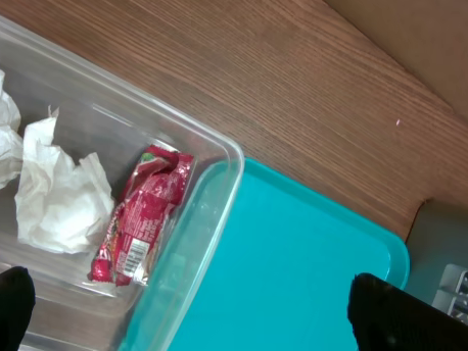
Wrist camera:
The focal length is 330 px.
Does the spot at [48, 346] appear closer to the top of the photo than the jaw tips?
No.
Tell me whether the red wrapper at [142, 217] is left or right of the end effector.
Left.
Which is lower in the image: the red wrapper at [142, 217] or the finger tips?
The finger tips.
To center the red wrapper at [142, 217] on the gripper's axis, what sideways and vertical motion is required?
Left 1.8 inches and down 4.0 inches.
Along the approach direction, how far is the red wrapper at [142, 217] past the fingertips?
~7.1 inches.
